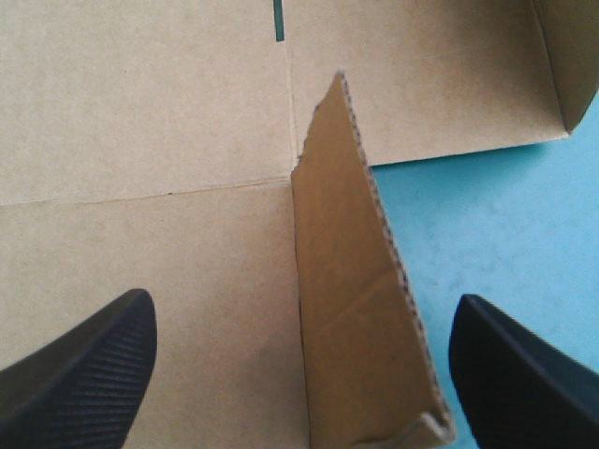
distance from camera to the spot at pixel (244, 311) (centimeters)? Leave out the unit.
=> 16.9
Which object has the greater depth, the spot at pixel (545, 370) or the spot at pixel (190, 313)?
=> spot at pixel (190, 313)
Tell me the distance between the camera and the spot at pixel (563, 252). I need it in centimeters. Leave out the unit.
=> 16.8
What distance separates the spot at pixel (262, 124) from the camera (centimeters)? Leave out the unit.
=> 18.8
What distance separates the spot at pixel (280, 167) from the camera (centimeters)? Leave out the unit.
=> 18.3
